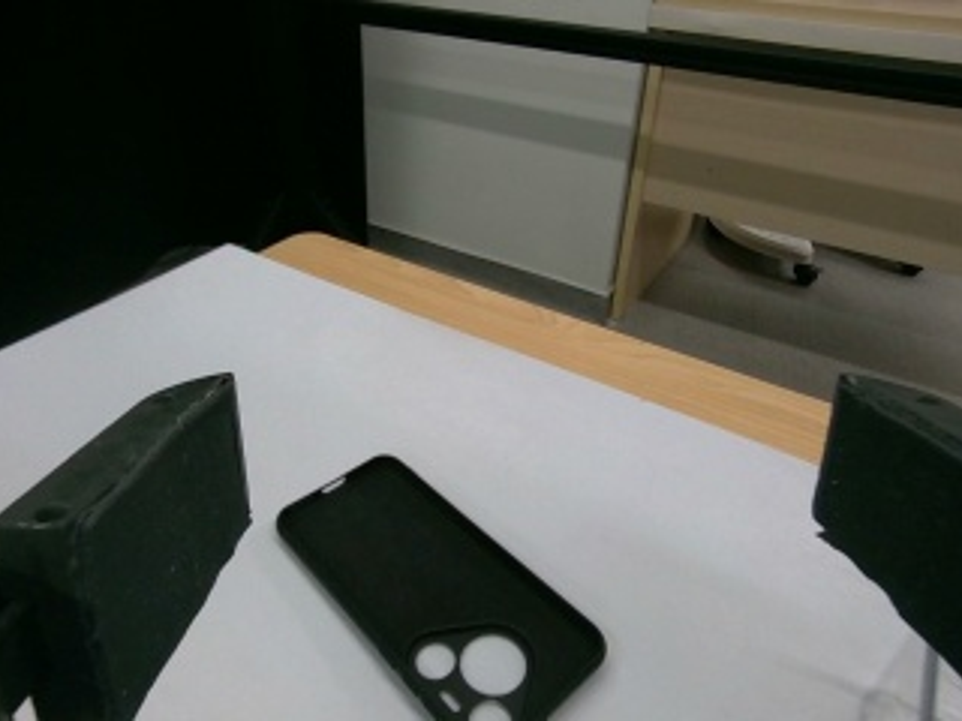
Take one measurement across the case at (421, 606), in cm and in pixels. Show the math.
Actual size ≈ 7.6 cm
Endpoints: (380, 648), (491, 538)
Apparent size = sqrt((491 - 380)^2 + (648 - 538)^2) = 156 px
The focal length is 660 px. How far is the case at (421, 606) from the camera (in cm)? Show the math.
Distance = focal length * actual size / apparent size = 660 * 7.6 / 156 = 32.2 cm
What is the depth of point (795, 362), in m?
1.548
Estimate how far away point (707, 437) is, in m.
0.405
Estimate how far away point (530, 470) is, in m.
0.380
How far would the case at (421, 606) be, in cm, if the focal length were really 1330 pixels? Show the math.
Distance = focal length * actual size / apparent size = 1330 * 7.6 / 156 = 64.8 cm
